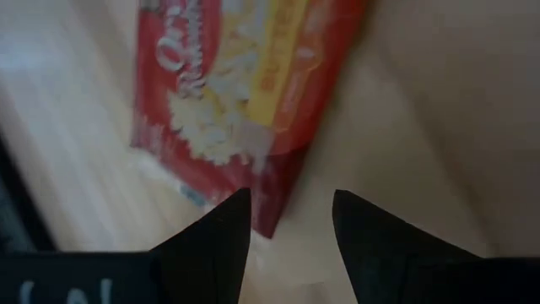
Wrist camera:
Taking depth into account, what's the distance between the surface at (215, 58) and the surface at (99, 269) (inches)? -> 3.9 in.
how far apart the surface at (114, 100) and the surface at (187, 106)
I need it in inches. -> 3.3 in.
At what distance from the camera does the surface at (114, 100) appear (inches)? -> 7.2 in.
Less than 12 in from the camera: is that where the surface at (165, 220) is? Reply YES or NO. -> YES.
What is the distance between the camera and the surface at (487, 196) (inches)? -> 3.4 in.
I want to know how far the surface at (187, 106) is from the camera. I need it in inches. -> 5.1 in.
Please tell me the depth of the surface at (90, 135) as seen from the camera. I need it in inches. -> 8.3 in.
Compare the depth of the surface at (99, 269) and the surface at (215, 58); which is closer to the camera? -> The surface at (99, 269).
